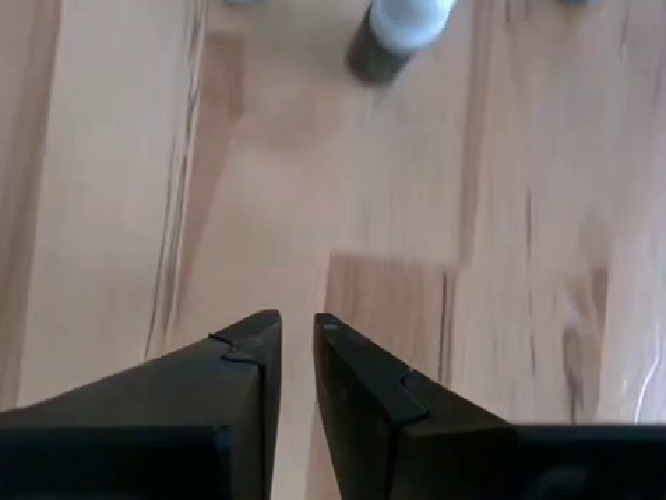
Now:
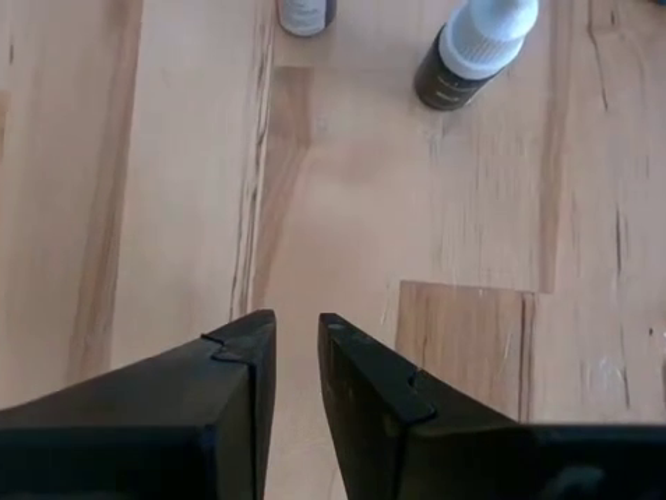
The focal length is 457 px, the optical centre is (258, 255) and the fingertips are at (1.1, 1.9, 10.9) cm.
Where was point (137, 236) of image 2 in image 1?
[57, 212]
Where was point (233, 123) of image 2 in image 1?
[165, 84]
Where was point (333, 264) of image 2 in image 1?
[263, 237]
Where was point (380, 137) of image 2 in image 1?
[312, 110]
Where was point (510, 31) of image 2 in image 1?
[436, 2]
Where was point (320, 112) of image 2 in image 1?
[252, 80]
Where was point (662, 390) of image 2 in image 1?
[562, 357]
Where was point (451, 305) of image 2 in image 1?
[378, 277]
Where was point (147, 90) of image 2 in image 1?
[71, 45]
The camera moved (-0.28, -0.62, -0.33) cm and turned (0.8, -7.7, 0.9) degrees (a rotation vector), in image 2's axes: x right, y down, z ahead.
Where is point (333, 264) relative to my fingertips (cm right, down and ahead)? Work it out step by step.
Match in image 1: (263, 237)
Lens distortion: small
With the camera's turn undone = (263, 237) rotated by (-0.8, 7.7, -0.9) degrees = (325, 243)
Disparity in y = 243 - 264 = -21 px
Pixels from centre = 243 - 255 = -12 px
Depth = (focal length * move down - pixels from centre * move ahead) / disparity = (457 * (-0.62) - (-12) * (-0.33)) / (-21) = (-283.34 - 3.96) / (-21) = -287.3 / (-21) = 13.7 cm
Right of the camera = (x - centre x) * depth / focal length = (333 - 258) * 13.7 / 457 = 2.2 cm
Down from the camera = (y - centre y) * depth / focal length = (264 - 255) * 13.7 / 457 = 0.3 cm
From the fingertips = (right, down, depth) - fingertips = (2.2, 0.3, 13.7) - (1.1, 1.9, 10.9) = (1.1, -1.6, 2.8) cm
Between the fingers? no
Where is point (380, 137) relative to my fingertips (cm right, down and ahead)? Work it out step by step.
Match in image 1: (312, 110)
Lens distortion: small
With the camera's turn undone = (312, 110) rotated by (-0.8, 7.7, -0.9) degrees = (373, 112)
Disparity in y = 112 - 137 = -25 px
Pixels from centre = 112 - 255 = -143 px
Depth = (focal length * move down - pixels from centre * move ahead) / disparity = (457 * (-0.62) - (-143) * (-0.33)) / (-25) = (-283.34 - 47.19) / (-25) = -330.53 / (-25) = 13.2 cm
Right of the camera = (x - centre x) * depth / focal length = (380 - 258) * 13.2 / 457 = 3.5 cm
Down from the camera = (y - centre y) * depth / focal length = (137 - 255) * 13.2 / 457 = -3.4 cm
From the fingertips = (right, down, depth) - fingertips = (3.5, -3.4, 13.2) - (1.1, 1.9, 10.9) = (2.4, -5.3, 2.3) cm
Between the fingers? no
